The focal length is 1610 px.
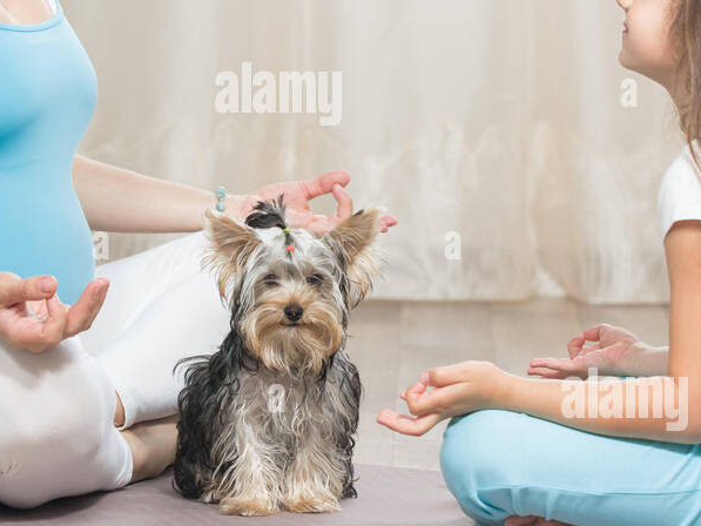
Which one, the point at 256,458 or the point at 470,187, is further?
the point at 470,187

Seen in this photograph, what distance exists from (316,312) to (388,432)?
647mm

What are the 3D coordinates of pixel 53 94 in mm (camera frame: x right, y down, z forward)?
(-382, -216, 2043)

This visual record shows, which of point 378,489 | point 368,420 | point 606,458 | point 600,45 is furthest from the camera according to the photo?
point 600,45

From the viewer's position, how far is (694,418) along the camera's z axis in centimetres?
178

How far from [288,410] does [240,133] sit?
1.65 m

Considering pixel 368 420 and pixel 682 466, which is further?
pixel 368 420

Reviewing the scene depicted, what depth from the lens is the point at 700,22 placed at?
72.2 inches

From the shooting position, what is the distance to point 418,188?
11.7 feet

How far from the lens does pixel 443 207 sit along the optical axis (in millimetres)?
3574

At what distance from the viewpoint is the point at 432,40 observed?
3.54m

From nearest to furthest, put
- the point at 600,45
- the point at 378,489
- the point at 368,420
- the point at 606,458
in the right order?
the point at 606,458
the point at 378,489
the point at 368,420
the point at 600,45

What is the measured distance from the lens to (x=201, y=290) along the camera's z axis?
227 cm

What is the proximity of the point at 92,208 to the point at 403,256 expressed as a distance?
1327mm

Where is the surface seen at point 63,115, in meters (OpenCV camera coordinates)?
(-0.37, -0.19, 2.07)

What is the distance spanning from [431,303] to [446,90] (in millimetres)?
470

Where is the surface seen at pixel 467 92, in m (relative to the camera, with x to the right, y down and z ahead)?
(0.26, -0.38, 3.55)

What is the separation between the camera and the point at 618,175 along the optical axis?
352cm

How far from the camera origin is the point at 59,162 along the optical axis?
6.89 ft

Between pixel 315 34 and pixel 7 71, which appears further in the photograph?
pixel 315 34

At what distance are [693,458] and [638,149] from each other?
68.7 inches

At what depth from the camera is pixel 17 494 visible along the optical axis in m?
1.98

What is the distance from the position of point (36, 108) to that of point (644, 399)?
83cm
